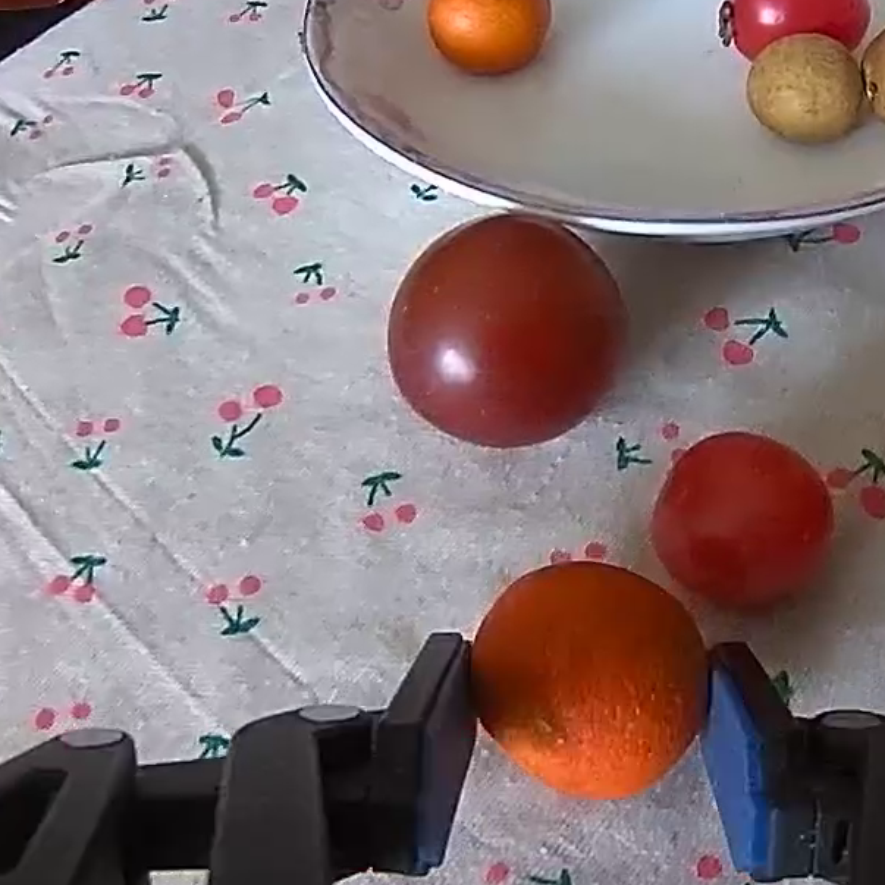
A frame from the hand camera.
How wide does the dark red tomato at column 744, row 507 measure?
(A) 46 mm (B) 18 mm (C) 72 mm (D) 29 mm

D

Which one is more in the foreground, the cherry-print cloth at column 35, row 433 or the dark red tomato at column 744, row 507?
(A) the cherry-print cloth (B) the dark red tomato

B

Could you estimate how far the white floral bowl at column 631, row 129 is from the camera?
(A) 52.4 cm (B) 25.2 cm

B

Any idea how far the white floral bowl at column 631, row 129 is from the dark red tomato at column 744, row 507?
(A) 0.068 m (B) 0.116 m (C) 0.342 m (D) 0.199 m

B

